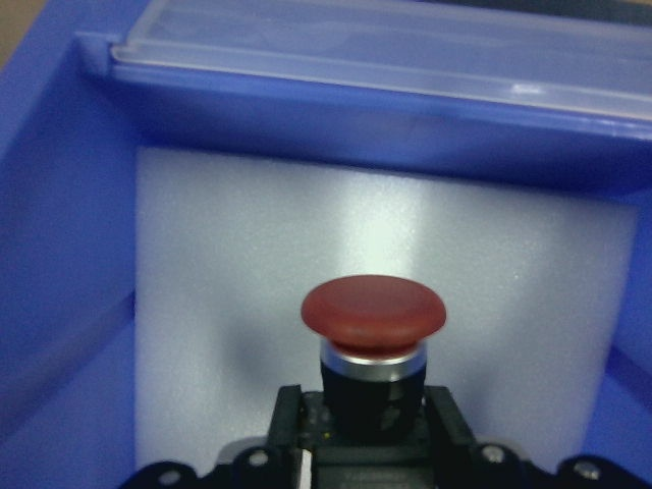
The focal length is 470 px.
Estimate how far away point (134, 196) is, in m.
0.163
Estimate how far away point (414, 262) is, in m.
0.171
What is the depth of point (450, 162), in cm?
15.2
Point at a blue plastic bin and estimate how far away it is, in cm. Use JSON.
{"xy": [79, 104], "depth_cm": 12.0}
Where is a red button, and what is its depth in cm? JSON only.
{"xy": [372, 315], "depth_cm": 12.9}
